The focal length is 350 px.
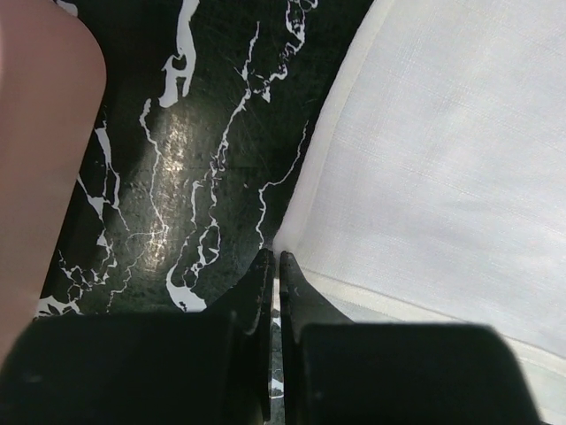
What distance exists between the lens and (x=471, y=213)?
19.0cm

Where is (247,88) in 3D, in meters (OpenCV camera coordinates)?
(-0.017, -0.060, 0.162)

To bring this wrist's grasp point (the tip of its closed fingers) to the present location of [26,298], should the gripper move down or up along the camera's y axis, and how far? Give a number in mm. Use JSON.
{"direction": "down", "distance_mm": 21}

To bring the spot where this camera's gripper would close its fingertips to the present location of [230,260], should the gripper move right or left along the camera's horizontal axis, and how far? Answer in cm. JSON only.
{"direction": "left", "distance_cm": 2.7}

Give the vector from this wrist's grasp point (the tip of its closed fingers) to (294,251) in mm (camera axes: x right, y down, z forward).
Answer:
(7, 1, 41)

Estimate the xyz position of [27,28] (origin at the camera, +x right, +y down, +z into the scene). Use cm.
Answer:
(-7.2, -5.3, 9.6)

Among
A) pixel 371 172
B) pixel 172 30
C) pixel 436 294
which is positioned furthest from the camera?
pixel 436 294

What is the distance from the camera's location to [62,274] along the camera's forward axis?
185mm

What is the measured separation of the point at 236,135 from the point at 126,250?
85 mm

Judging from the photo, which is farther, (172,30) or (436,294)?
(436,294)

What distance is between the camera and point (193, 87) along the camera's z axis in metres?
0.160

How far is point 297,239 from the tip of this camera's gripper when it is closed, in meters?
0.042

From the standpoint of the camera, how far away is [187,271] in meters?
0.188

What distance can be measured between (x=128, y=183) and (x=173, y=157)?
2.7 centimetres

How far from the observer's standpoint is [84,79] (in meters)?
0.135

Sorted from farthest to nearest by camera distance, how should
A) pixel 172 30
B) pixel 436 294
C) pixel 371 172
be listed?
pixel 436 294
pixel 371 172
pixel 172 30

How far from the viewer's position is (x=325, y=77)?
162mm

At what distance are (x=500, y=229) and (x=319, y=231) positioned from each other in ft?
0.342

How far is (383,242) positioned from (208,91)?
0.397 ft

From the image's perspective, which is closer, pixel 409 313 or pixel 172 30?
pixel 172 30

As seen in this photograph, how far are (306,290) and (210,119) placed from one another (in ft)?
0.340

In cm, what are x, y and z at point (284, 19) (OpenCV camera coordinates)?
(0.0, -8.8, 15.4)

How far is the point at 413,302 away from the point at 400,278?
1.8 cm

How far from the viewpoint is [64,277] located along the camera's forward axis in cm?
18.5

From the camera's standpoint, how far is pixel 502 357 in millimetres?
32

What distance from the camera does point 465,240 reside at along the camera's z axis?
196mm
